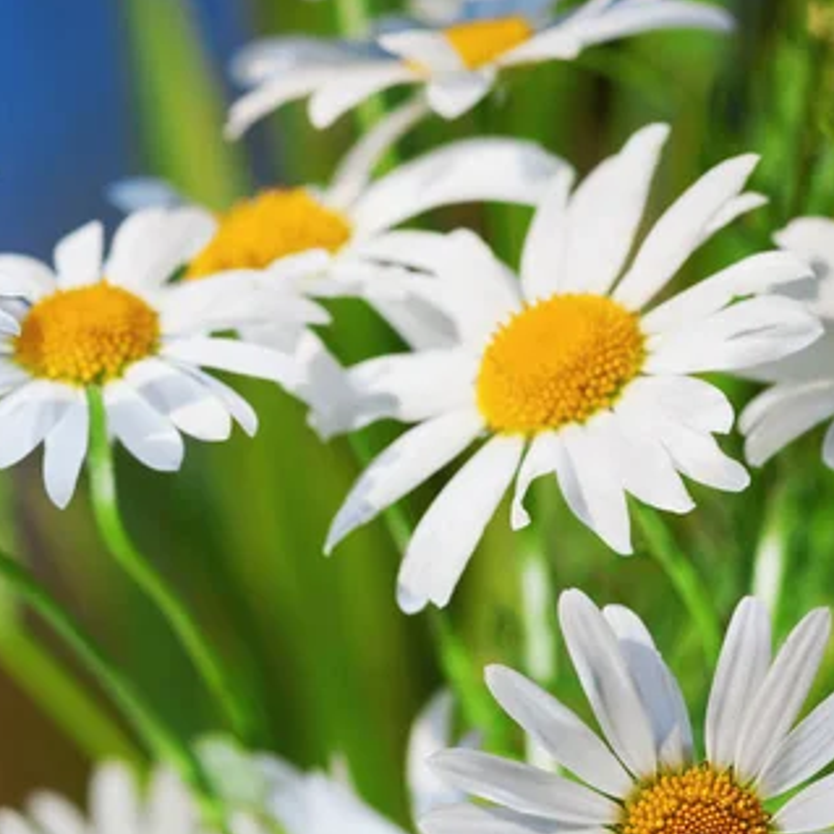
**Work out whether the white daisy petal at column 524, row 788 or point column 827, row 173 is the more distant one.**
Of the white daisy petal at column 524, row 788 and point column 827, row 173, the more distant from the viewpoint is point column 827, row 173.

**Please compute the straight-line distance between point column 811, row 722 and the white daisy petal at column 524, row 788. In cm, please. Round it.**
Point column 811, row 722 and the white daisy petal at column 524, row 788 are 3 cm apart.

**What's the distance between point column 827, row 173 and point column 456, row 529, in cm? Round it.**
Going straight from point column 827, row 173 to point column 456, row 529 covers 6 cm.

**What distance is point column 811, row 722 from the camera at, in cm? Round it.**
Point column 811, row 722 appears at a camera distance of 23 cm.

**What's the camera depth reading for point column 456, row 529, in cm? Round it.**
Point column 456, row 529 lies at roughly 25 cm from the camera.

